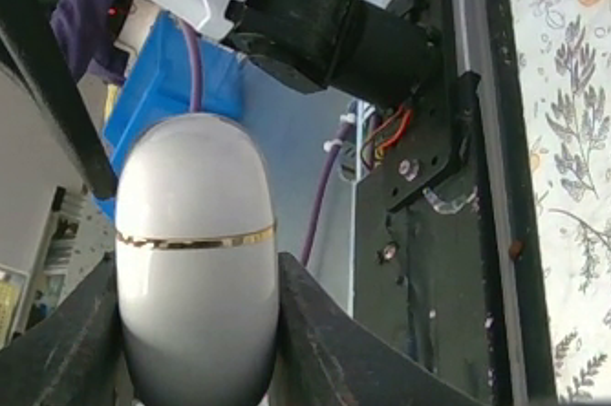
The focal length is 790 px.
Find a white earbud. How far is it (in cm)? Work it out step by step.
Pixel: (194, 203)
Edge pixels: (118, 275), (275, 265)
Apparent size = sqrt((275 - 118)^2 + (275 - 265)^2) = 157 px
Real size: about 2.1 cm
Distance = focal length * real size / apparent size = 790 * 2.1 / 157 = 10.6 cm
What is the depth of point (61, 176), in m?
2.55
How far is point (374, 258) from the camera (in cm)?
52.1
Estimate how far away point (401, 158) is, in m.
0.53
